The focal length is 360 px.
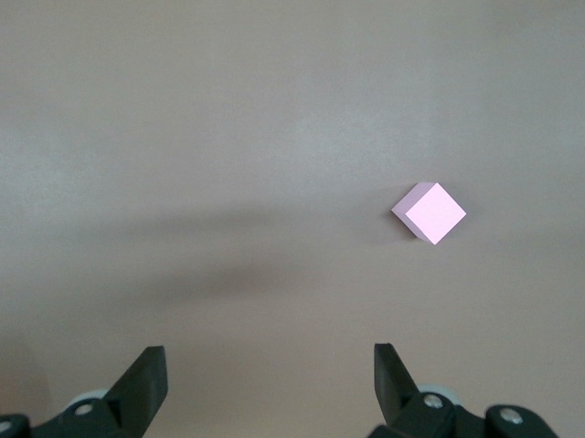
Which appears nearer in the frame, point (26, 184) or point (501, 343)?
point (26, 184)

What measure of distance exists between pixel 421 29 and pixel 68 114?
52.1 centimetres

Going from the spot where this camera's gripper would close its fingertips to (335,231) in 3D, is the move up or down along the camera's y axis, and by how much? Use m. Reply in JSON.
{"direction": "up", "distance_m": 0.043}

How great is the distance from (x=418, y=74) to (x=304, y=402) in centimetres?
53.0

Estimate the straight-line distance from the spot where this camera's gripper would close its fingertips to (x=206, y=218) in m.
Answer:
0.39

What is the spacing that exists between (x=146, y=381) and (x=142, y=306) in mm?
452

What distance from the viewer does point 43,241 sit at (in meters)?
0.53

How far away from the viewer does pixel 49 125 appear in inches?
19.97

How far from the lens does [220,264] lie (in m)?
0.53

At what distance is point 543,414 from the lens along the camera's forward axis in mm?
568

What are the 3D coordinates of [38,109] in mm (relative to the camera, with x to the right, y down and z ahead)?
(-369, -161, 505)

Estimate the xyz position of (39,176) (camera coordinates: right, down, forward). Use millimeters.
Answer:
(-375, -65, 515)

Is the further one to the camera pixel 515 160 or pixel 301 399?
pixel 301 399

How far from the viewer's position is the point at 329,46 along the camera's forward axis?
50.0 cm

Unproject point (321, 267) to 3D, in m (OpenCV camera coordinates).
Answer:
(0.040, 0.072, 0.536)

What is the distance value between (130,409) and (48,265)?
520mm

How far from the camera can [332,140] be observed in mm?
515

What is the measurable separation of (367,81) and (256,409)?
0.53 metres

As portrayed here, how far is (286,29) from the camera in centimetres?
49.6

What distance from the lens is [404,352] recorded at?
0.55 meters

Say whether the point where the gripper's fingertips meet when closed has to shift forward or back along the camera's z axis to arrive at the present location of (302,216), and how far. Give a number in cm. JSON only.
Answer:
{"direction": "forward", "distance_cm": 36.3}

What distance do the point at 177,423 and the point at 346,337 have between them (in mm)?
305

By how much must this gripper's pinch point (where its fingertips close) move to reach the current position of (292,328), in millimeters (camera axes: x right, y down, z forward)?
(8, 107, 383)

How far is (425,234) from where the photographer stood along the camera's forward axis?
0.47 meters
